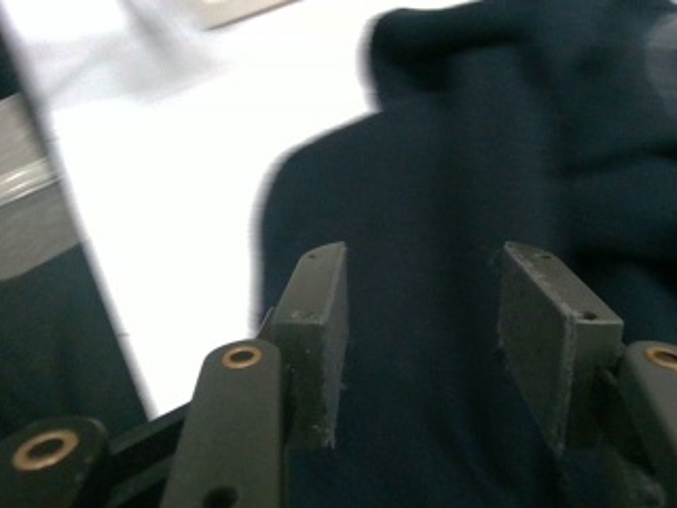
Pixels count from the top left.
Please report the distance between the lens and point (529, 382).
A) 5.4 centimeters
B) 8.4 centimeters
B
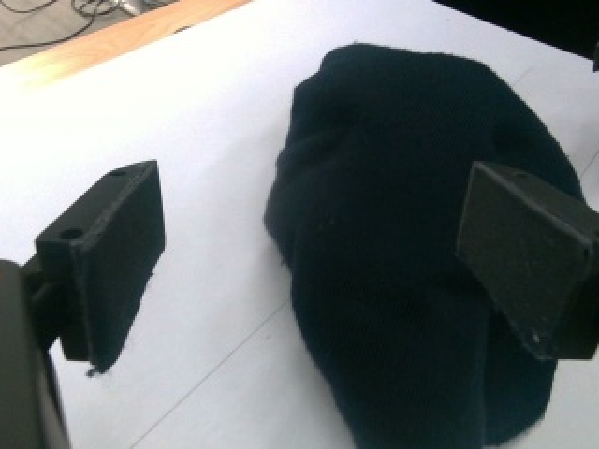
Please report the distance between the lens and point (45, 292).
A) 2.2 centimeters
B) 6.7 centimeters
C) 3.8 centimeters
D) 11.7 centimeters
B
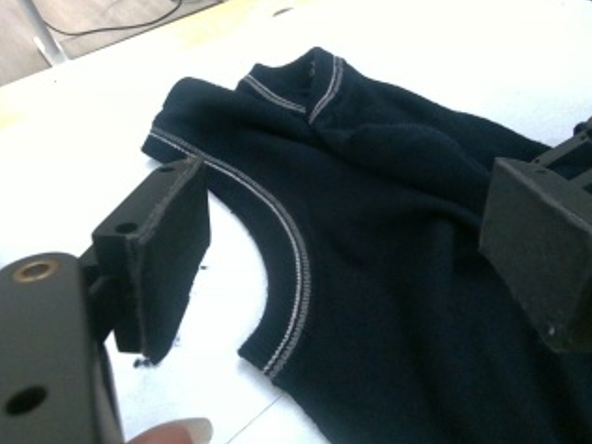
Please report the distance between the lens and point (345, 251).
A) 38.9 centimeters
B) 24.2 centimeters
B
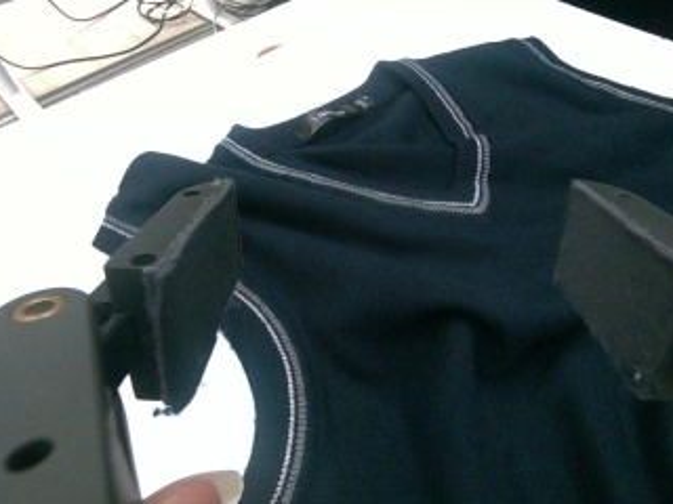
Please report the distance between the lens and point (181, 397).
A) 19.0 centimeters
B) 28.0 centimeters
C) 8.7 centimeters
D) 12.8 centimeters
C
